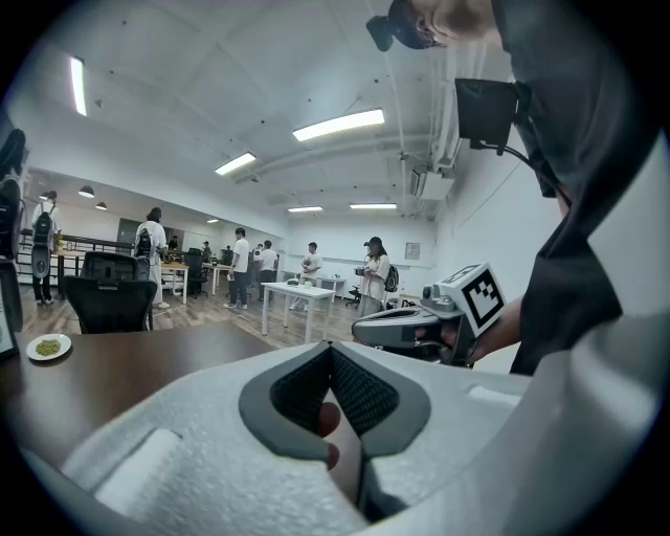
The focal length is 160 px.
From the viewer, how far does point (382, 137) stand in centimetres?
226.6

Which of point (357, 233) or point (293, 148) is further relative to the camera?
point (357, 233)

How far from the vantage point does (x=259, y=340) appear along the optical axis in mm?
557

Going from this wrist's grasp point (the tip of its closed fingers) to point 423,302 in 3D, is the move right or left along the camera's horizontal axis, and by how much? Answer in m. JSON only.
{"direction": "right", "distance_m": 0.133}

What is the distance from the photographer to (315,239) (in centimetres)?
554.0

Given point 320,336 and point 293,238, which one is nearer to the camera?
point 320,336

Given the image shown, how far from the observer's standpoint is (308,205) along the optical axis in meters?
5.14

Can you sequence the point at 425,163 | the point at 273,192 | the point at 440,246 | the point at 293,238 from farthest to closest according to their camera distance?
the point at 293,238 > the point at 273,192 > the point at 440,246 > the point at 425,163

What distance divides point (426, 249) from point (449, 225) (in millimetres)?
1627

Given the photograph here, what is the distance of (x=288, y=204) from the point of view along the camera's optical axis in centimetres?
524.1

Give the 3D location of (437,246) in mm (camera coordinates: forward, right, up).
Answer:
(4107, 3123, 550)

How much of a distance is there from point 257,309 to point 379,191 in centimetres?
428.5

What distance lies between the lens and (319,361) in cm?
8.8

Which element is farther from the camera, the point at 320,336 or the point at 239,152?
the point at 239,152

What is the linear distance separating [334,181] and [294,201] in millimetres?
1790

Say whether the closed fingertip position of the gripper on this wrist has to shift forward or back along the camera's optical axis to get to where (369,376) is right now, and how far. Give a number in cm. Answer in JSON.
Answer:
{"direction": "back", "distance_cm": 4.3}

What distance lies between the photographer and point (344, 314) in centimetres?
369.2

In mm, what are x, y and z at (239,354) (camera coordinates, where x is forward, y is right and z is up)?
(434, -299, -292)

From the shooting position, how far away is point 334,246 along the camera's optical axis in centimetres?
533.8

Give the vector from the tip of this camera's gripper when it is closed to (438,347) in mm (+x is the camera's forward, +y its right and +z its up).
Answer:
(46, 121, -45)

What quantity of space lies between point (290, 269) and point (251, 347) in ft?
17.35

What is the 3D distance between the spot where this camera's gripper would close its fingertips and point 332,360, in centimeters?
1.9

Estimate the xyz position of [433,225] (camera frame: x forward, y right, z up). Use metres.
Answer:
(4.502, 3.342, 1.287)

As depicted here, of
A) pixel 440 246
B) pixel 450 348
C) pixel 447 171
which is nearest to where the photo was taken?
pixel 450 348

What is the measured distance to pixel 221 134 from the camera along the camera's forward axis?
2328mm

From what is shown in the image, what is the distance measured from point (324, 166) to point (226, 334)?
3.87 meters

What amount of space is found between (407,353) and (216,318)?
2.99 meters
